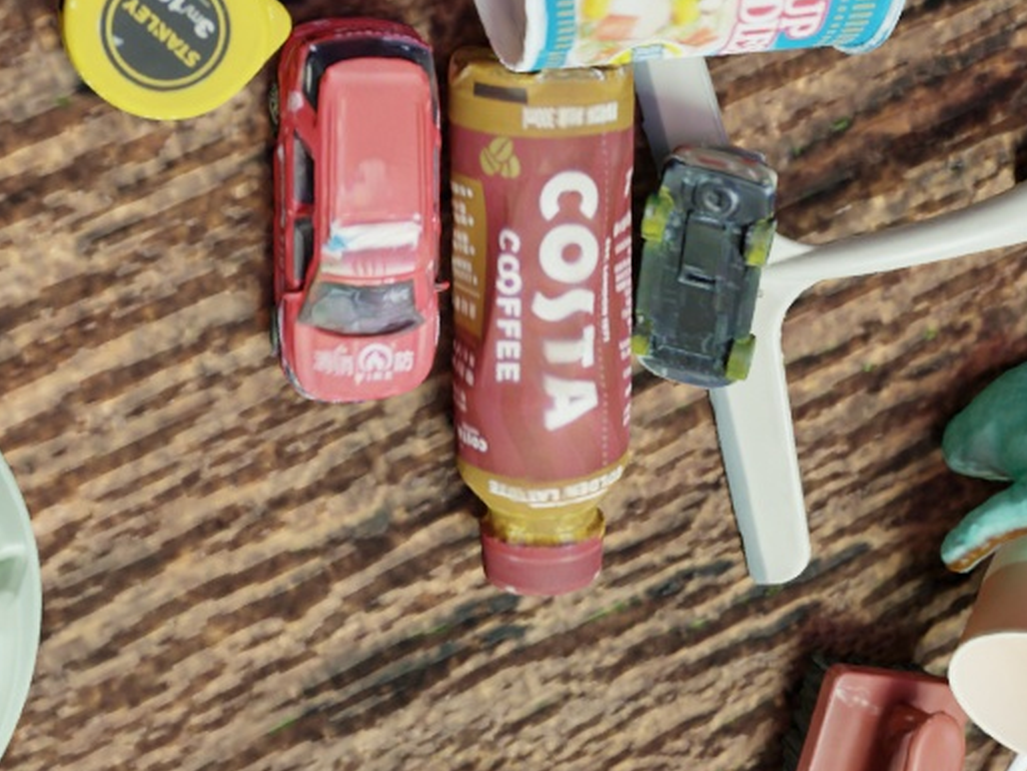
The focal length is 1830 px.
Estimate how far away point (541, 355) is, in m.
0.555
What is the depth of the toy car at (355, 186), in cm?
55.9
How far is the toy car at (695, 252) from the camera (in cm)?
60.1
